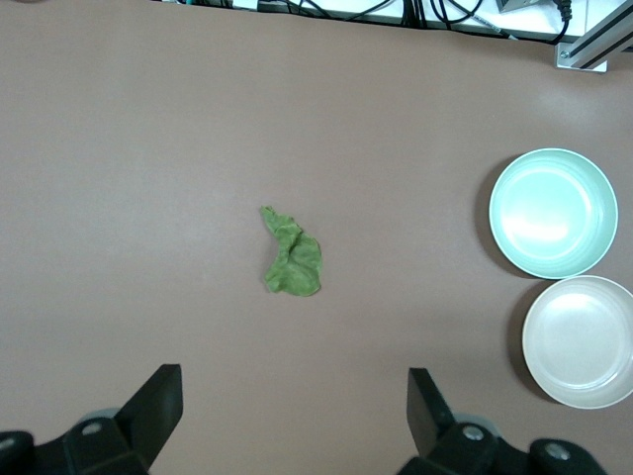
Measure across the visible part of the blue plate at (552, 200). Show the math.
Physical size ~ 19.9 cm
Edges: (553, 148), (553, 278)
Size in pixels = 278 - 148 = 130 px
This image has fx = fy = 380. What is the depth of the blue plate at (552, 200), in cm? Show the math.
Depth = focal length * physical size / size in pixels = 380 * 19.9 / 130 = 58.2 cm
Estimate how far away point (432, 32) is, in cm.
60.7
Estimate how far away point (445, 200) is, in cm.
59.6
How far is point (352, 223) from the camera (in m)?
0.590
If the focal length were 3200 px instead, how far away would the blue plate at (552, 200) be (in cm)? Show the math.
Depth = focal length * physical size / size in pixels = 3200 * 19.9 / 130 = 489.8 cm
